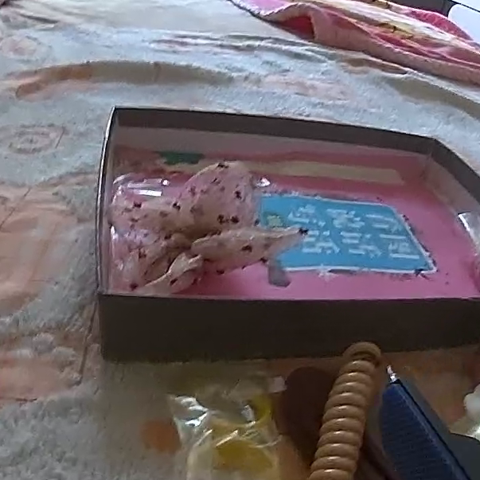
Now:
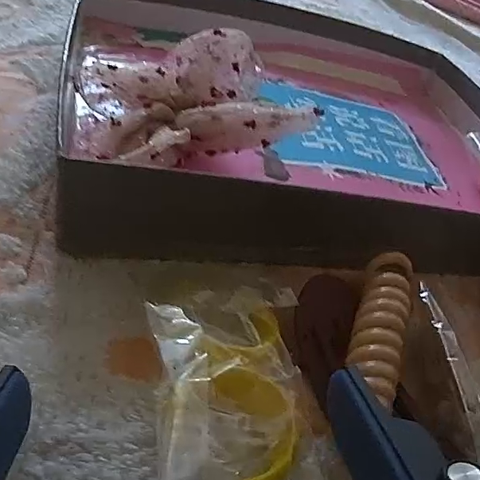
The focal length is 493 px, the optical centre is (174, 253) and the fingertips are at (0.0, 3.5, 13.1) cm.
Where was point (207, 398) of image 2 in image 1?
[211, 459]
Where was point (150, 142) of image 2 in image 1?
[170, 269]
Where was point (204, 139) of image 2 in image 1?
[215, 261]
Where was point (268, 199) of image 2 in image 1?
[263, 311]
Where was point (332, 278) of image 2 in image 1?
[312, 368]
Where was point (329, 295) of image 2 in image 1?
[309, 382]
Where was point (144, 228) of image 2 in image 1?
[166, 339]
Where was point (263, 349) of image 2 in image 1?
[255, 424]
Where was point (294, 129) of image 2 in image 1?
[285, 246]
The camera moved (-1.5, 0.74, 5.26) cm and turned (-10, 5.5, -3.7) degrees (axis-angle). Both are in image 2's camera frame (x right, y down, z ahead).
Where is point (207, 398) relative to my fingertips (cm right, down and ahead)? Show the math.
In image 1: (211, 459)
Lens distortion: significant, but it mostly cancels in the depth
With the camera's turn undone = (211, 459) rotated by (10, -5.5, 3.7) degrees = (153, 364)
Disparity in x = 153 - 207 = -54 px
Pixels from centre = 153 - 174 = -21 px
Depth = (focal length · move right - pixels from centre · move ahead) / disparity = (493 · (-1.5) - (-21) · 5.26) / (-54) = (-739.5 - (-110.46)) / (-54) = -629.04 / (-54) = 11.6 cm
Right of the camera ≈ 0.8 cm
Down from the camera ≈ 3.6 cm
From the fingertips = (right, down, depth) - fingertips = (0.8, 3.6, 11.6) - (0.0, 3.5, 13.1) = (0.8, 0.1, -1.5) cm
Between the fingers? yes
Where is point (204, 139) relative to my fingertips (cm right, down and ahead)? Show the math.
In image 1: (215, 261)
Lens distortion: too large to triangulate
Depth ≈ 19.2 cm
Right of the camera = (x - centre x) · depth / focal length = (204 - 174) · 19.2 / 493 = 1.2 cm
Down from the camera = (y - centre y) · depth / focal length = (139 - 253) · 19.2 / 493 = -4.4 cm
From the fingertips = (right, down, depth) - fingertips = (1.2, -4.4, 19.2) - (0.0, 3.5, 13.1) = (1.2, -7.9, 6.1) cm
Between the fingers? no
